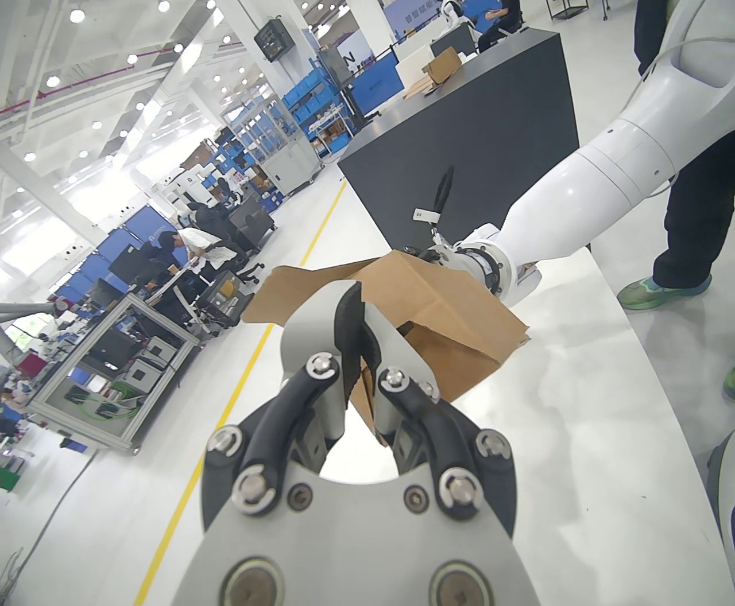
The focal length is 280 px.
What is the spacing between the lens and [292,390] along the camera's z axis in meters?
0.08

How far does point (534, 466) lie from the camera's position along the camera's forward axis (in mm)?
316

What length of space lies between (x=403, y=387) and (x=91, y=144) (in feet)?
26.49

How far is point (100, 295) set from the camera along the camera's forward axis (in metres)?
2.85

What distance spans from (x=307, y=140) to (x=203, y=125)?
2682 mm

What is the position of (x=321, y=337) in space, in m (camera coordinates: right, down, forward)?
(-0.013, 0.011, 0.100)

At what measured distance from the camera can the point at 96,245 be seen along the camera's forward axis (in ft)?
15.30

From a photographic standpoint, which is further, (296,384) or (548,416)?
(548,416)

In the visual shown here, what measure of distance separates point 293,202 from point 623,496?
577.9cm

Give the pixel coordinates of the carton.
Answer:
(443, 305)

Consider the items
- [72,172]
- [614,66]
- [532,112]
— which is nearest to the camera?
[532,112]

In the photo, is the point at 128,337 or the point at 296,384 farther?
the point at 128,337

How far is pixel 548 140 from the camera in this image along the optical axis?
804mm

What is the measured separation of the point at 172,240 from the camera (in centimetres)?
294.7

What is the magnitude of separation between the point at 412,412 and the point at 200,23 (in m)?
7.78

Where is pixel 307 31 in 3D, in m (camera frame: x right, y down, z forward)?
(-0.934, -5.063, 4.741)

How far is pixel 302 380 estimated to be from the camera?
0.271 feet

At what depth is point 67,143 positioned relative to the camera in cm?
464.7
